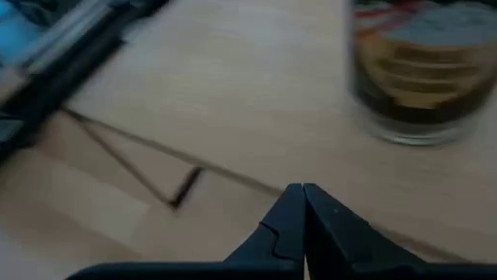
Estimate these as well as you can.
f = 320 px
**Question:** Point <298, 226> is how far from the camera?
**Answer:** 7 cm

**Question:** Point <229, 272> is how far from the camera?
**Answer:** 3 cm

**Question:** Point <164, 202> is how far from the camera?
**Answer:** 32 cm

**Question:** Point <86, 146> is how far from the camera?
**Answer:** 40 cm

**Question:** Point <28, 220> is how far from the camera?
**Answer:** 35 cm

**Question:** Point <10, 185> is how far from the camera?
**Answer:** 39 cm

